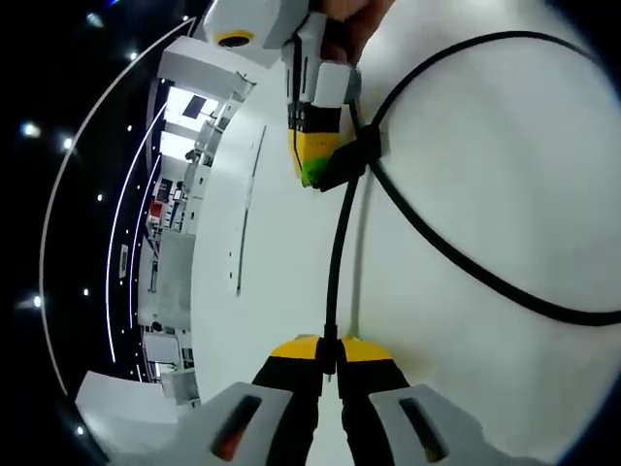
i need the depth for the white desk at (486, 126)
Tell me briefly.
Close to 7.6 cm.
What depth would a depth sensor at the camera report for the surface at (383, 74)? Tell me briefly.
About 13.9 cm.
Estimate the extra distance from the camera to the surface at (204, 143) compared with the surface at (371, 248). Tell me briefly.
Around 180.0 cm, I think.
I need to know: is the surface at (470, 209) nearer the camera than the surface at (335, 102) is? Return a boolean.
True
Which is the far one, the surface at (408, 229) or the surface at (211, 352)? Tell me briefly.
The surface at (211, 352), by depth.
